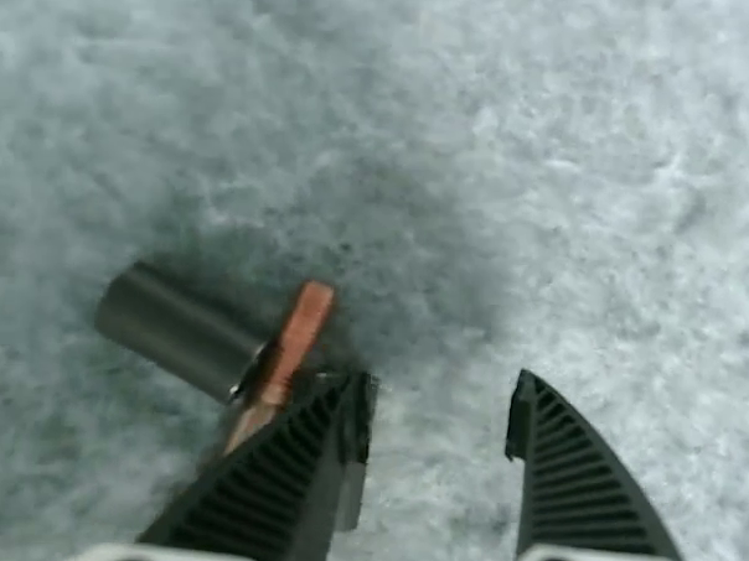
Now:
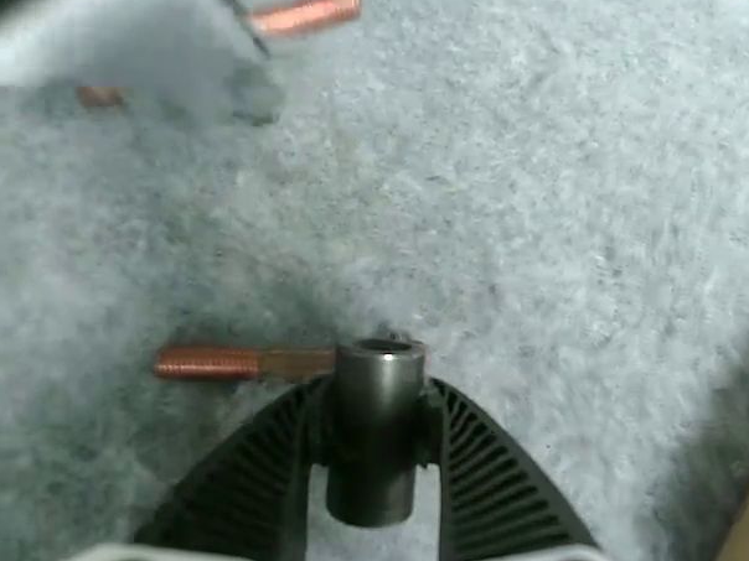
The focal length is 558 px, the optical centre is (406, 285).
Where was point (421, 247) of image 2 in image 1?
[456, 560]
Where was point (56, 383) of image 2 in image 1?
out of view
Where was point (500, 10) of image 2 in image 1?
[665, 58]
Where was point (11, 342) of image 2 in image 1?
out of view
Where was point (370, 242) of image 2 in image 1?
[383, 556]
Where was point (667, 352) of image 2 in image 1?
out of view
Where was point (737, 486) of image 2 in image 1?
out of view
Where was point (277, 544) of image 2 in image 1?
on the gripper
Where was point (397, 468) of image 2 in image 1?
moved
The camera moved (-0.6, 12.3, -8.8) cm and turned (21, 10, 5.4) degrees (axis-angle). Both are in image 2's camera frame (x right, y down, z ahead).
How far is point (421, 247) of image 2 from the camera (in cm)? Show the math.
In image 1: (456, 560)
Lens distortion: small
Corrected for the turn = (456, 560) rotated by (-21, -10, -5.4) degrees = (403, 882)
Shift in y = 882 - 247 = 635 px
Pixels from centre = 882 - 285 = 597 px
Depth = (focal length × move down - pixels from centre × move ahead) / shift = (558 × 12.3 - 597 × (-8.8)) / 635 = (6863.4 - (-5253.6)) / 635 = 12117 / 635 = 19.1 cm
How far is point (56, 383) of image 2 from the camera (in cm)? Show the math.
In image 1: out of view, so can't triangulate
Depth by eye ≈ 14.3 cm
